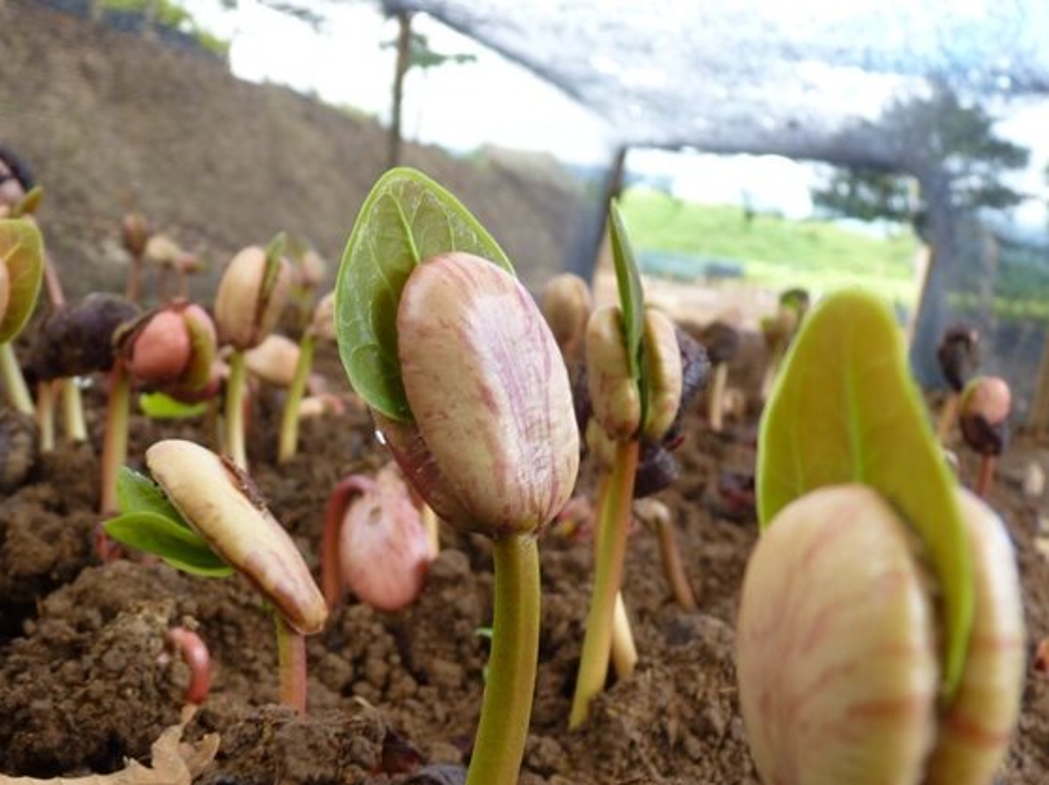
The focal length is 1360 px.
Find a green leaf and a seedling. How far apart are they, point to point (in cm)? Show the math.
Green leaf: at (867, 441), depth ≈ 11.1 cm
Seedling: at (626, 420), depth ≈ 18.6 cm
Offset across the image ≈ 0.8 cm
Depth offset = 18.6 - 11.1 = 7.5 cm
Distance = √(offset across the image² + depth offset²) = √(0.8² + 7.5²) = 7.5 cm
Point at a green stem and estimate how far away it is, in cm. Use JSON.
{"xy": [603, 580], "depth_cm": 20.6}
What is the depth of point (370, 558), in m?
0.233
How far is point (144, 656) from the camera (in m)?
0.197
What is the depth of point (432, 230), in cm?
13.9
